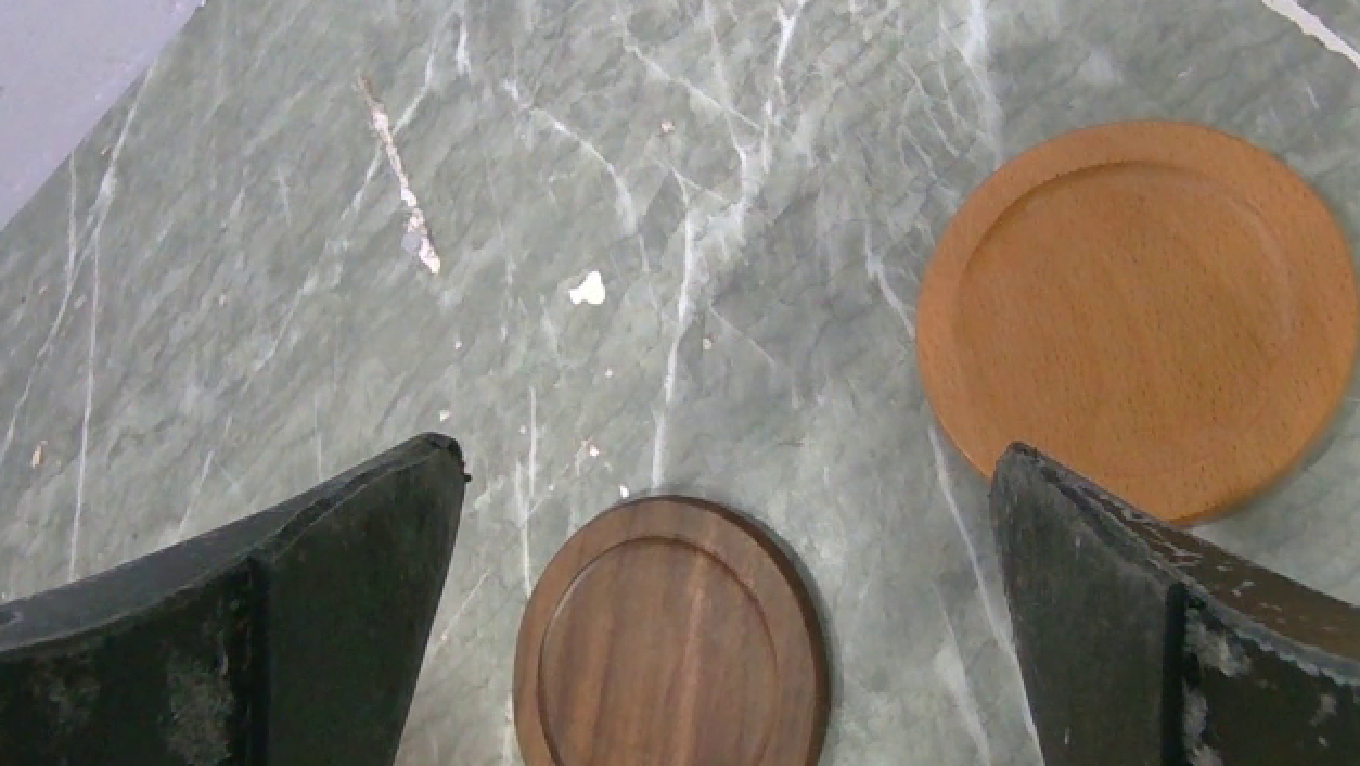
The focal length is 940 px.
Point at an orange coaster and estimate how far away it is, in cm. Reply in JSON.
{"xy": [1142, 300], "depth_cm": 19.9}
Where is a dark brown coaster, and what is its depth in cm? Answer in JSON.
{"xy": [669, 673], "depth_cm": 22.9}
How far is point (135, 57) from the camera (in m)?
0.43
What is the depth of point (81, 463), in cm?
38.0
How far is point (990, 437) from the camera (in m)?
0.21
